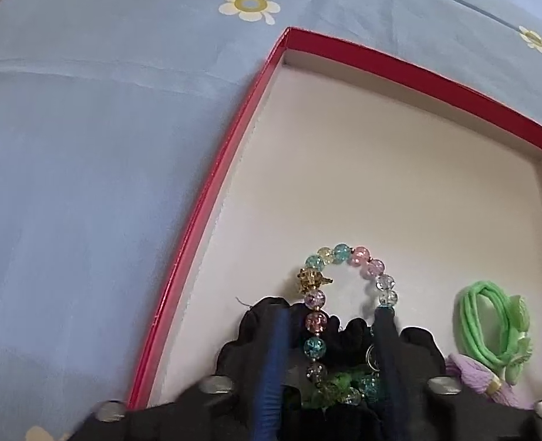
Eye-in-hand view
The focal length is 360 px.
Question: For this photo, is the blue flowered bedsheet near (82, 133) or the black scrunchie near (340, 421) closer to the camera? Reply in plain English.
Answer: The black scrunchie is nearer the lens.

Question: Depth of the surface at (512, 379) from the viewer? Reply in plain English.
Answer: Estimated at 130 mm.

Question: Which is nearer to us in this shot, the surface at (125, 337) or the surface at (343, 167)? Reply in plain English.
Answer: The surface at (125, 337), I think.

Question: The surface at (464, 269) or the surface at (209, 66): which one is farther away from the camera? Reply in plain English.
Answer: The surface at (209, 66) is further.

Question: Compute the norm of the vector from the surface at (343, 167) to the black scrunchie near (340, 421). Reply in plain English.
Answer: About 127 mm.

